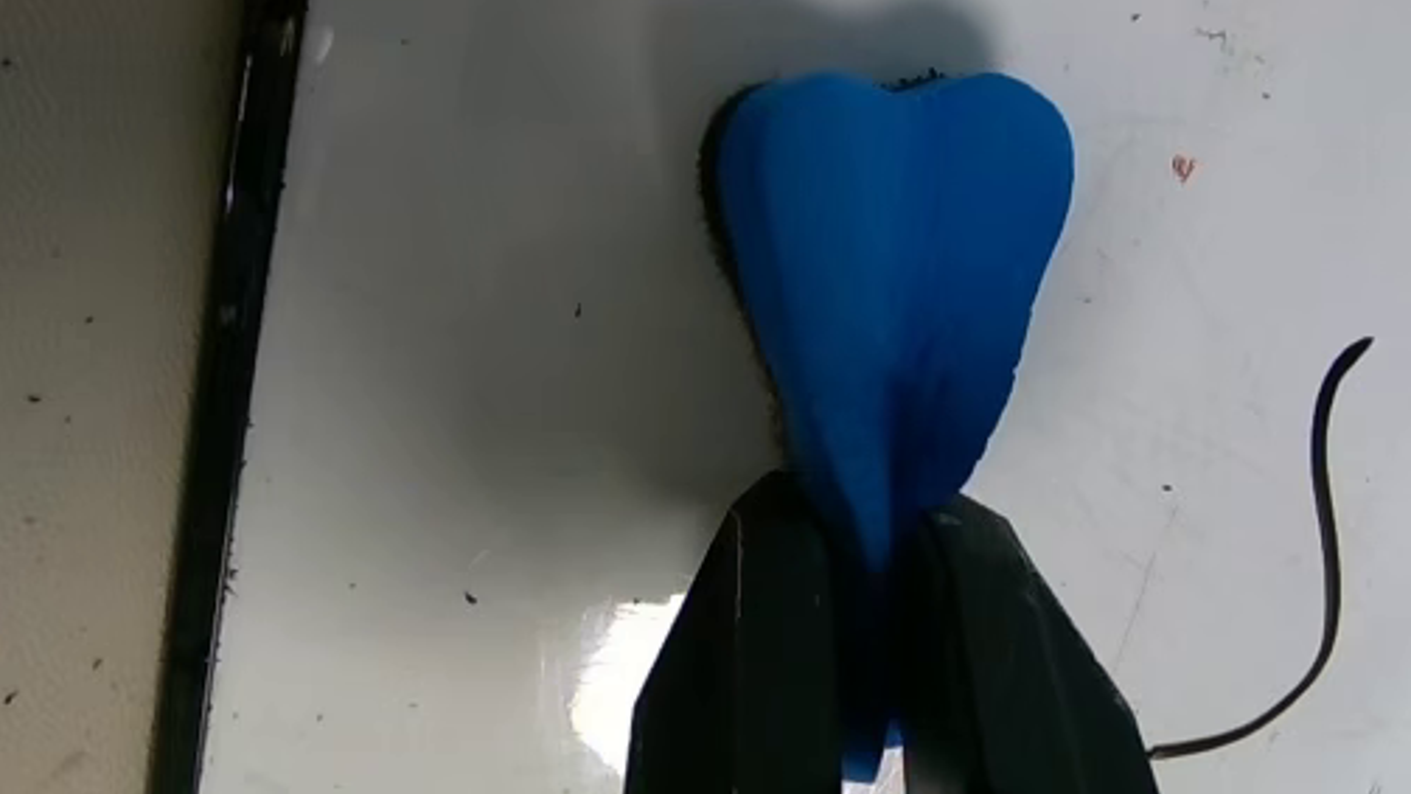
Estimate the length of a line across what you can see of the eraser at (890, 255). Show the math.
True size ≈ 4.6 cm
Edge pixels: (890, 88), (890, 565)
Size in pixels = 565 − 88 = 477 px
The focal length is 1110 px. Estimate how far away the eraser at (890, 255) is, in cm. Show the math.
Distance from the camera = focal length × true size ÷ size in pixels = 1110 × 4.6 ÷ 477 = 10.7 cm
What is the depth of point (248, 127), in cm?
9.9
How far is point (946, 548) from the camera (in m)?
0.103
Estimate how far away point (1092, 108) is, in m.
0.127
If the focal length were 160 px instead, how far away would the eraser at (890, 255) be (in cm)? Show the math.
Distance from the camera = focal length × true size ÷ size in pixels = 160 × 4.6 ÷ 477 = 1.5 cm
